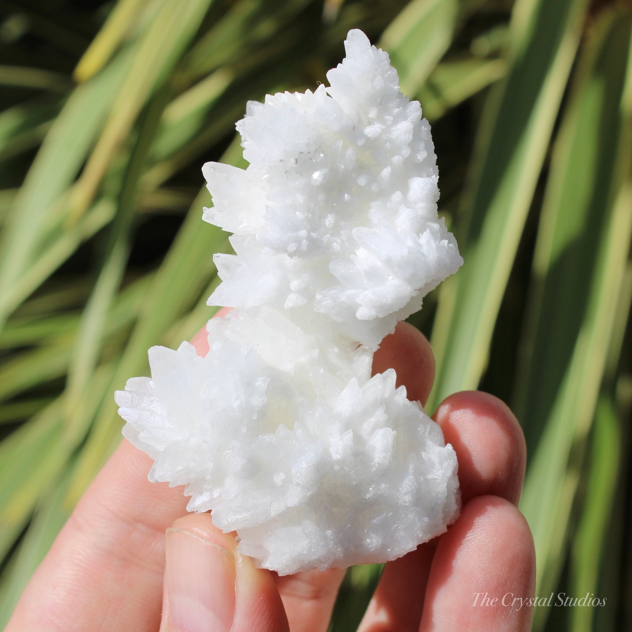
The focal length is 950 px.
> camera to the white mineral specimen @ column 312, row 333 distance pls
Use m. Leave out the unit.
0.155
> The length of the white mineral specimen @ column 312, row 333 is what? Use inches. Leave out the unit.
3.3
